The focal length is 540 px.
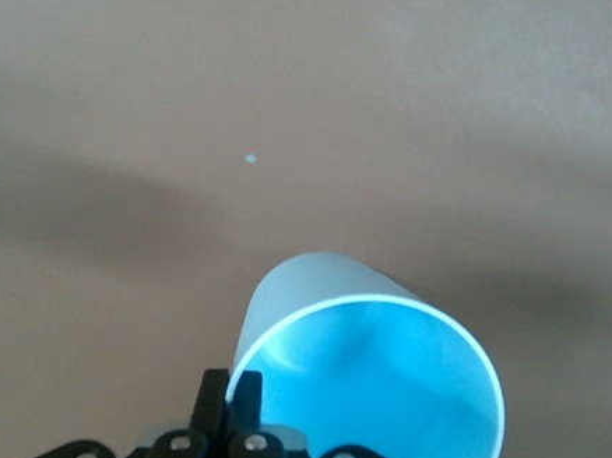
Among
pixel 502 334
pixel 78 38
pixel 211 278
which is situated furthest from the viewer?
pixel 502 334

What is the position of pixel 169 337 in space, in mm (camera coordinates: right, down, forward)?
(-113, 89, 442)

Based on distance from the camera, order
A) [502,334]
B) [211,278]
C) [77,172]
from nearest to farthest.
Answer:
1. [77,172]
2. [211,278]
3. [502,334]

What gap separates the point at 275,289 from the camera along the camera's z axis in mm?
175

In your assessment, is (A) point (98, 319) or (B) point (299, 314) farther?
(A) point (98, 319)

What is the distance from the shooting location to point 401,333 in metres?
0.210

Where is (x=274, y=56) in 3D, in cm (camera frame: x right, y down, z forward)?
(-2.3, -12.4, 38.5)

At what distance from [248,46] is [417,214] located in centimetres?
18.0

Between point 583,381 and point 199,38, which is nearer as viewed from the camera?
point 199,38

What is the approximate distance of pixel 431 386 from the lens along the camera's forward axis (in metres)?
0.186

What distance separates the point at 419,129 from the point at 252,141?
0.126 m

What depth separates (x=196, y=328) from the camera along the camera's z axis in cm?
44.1

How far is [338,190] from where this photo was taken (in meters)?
0.418

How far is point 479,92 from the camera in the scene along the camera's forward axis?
1.333 feet

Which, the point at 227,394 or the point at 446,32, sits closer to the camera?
the point at 227,394

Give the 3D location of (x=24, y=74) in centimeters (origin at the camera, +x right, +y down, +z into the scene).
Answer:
(-20.3, -11.1, 37.2)

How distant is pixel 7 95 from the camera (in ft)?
1.231

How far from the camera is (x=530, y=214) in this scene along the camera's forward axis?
0.437 m

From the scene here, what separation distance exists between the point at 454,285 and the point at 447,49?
0.605 feet

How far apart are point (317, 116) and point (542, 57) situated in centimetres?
16.9

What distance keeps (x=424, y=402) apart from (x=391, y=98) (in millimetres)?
266

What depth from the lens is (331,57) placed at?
38.9 centimetres

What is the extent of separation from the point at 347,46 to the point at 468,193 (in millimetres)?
146
